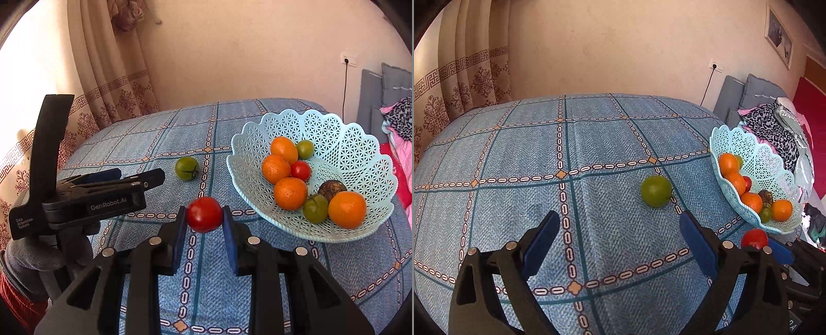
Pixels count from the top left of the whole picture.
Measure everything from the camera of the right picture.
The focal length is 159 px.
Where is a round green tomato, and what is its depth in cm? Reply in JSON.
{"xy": [656, 190], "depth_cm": 15.8}
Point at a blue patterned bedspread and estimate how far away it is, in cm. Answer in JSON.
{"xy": [517, 154], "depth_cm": 19.2}
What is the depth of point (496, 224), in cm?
12.2
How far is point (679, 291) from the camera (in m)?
0.107
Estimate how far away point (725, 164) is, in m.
0.200
